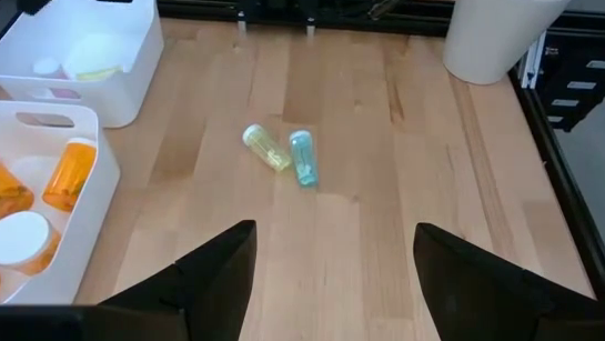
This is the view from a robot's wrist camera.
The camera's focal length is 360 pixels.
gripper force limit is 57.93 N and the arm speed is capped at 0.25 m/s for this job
Compute the depth of the white pot at [506, 24] in camera coordinates.
Answer:
17.1 inches
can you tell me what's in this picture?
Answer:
a robot gripper is over a wooden table with two small capped vials in the middle, white bins holding bottles on the left and a white container at the back right.
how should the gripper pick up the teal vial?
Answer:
close the fingers gently across its sides so it doesn't roll away or get crushed.
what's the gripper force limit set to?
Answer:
the gripper force limit is 57.93 N.
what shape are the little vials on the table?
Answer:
small cylinders
Estimate the real-world distance between the white pot at [506, 24] and the spot at pixel [299, 52].
Answer:
10.8 inches
